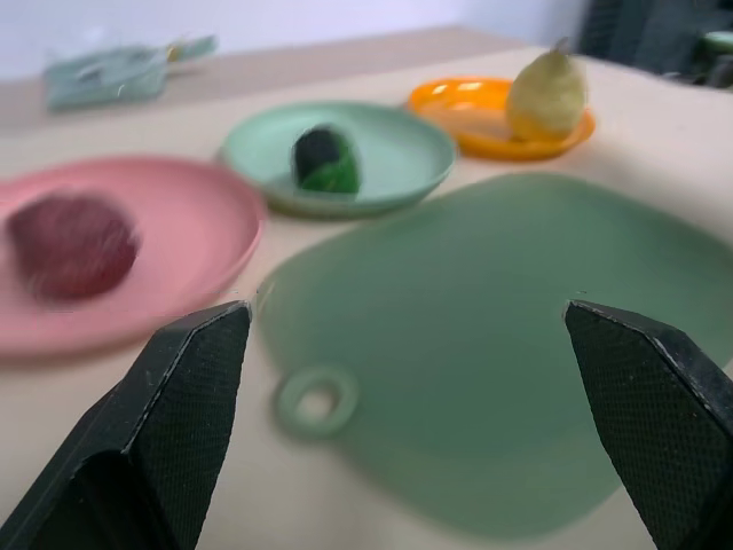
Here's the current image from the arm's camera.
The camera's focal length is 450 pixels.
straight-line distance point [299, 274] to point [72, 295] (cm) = 12.1
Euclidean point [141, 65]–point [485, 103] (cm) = 40.2
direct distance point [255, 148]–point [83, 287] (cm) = 19.4
